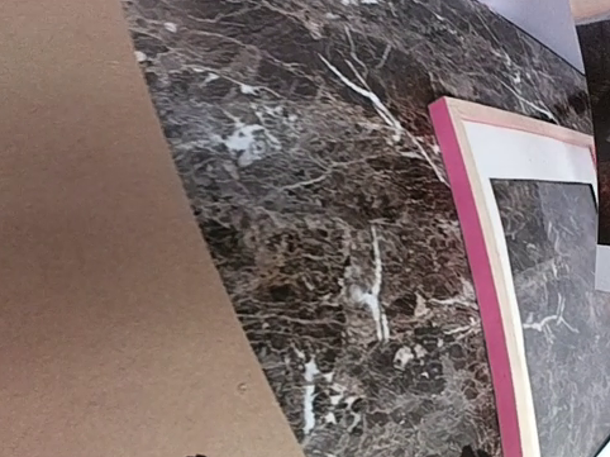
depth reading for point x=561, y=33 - 52.9cm
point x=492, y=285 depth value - 29.1cm
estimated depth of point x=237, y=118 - 23.8cm
